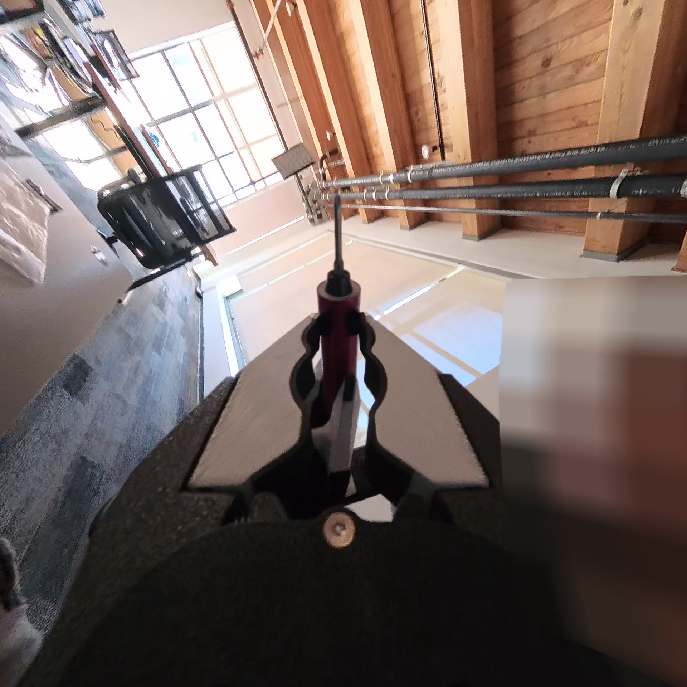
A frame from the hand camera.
Input: depth of point column 577, row 188
Output: About 1.79 m from the camera.
Input: Estimate the true distance between point column 329, row 58 and point column 142, row 102.
Output: It comes to 3.20 m.
Input: Tell me the distance between the red screwdriver near column 336, row 356 and point column 577, row 188.
Output: ~2.41 m
Input: is the red screwdriver near column 336, row 356 behind point column 197, row 9 depth-wise
Output: Nope
